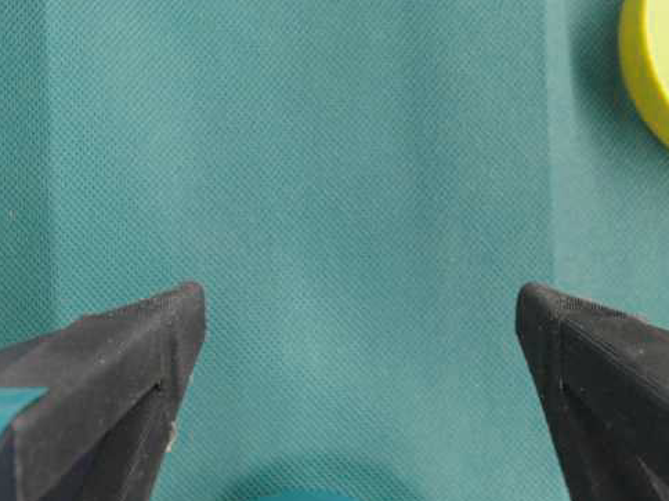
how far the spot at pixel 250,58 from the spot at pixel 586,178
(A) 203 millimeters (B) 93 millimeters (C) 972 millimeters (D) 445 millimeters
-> (B) 93 millimeters
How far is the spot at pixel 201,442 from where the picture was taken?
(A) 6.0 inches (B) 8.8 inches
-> (B) 8.8 inches
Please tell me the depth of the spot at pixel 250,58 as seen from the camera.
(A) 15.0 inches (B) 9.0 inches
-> (B) 9.0 inches
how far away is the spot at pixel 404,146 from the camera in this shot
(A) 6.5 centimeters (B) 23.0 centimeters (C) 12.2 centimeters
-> (B) 23.0 centimeters
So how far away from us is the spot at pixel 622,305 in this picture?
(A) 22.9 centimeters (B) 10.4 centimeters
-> (A) 22.9 centimeters
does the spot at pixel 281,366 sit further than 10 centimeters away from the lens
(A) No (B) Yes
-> (B) Yes
